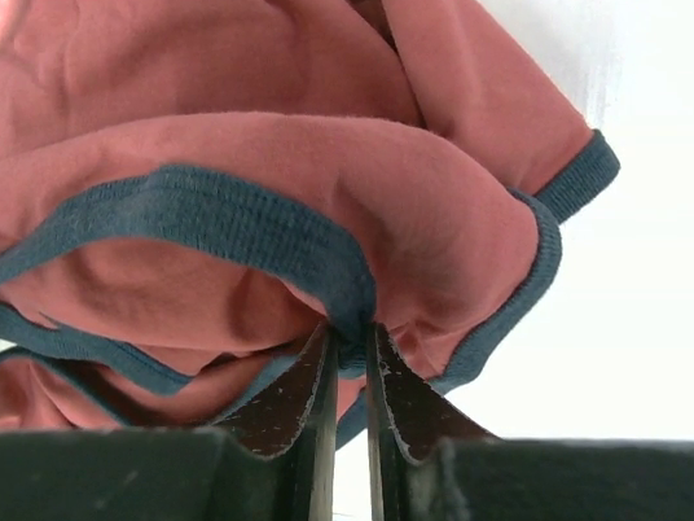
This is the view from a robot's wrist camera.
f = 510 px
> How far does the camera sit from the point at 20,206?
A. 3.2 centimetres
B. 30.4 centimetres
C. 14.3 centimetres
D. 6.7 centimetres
C. 14.3 centimetres
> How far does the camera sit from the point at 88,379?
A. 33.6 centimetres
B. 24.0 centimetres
B. 24.0 centimetres
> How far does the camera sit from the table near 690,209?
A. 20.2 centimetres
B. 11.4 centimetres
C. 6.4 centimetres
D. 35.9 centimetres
A. 20.2 centimetres
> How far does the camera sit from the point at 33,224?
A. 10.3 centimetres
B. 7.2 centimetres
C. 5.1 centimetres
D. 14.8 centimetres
D. 14.8 centimetres
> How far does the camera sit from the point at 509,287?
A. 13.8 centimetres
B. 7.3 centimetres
A. 13.8 centimetres
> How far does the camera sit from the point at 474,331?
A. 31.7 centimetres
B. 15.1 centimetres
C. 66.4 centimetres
B. 15.1 centimetres
